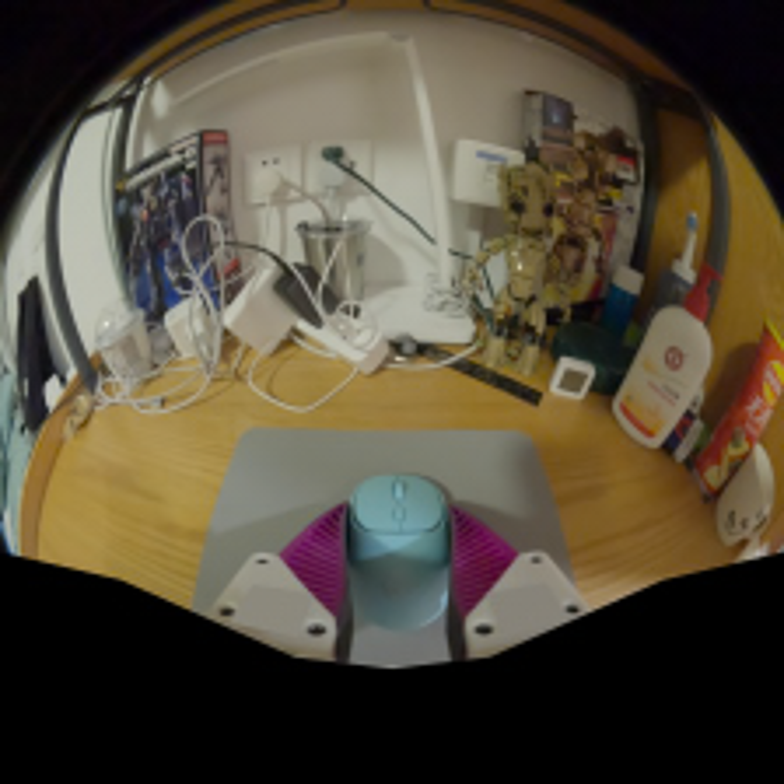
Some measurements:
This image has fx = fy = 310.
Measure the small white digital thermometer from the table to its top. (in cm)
roughly 4.0 centimetres
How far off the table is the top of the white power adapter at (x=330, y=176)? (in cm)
roughly 20.8 centimetres
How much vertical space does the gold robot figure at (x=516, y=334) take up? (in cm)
roughly 21.3 centimetres
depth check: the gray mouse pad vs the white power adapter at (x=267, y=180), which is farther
the white power adapter
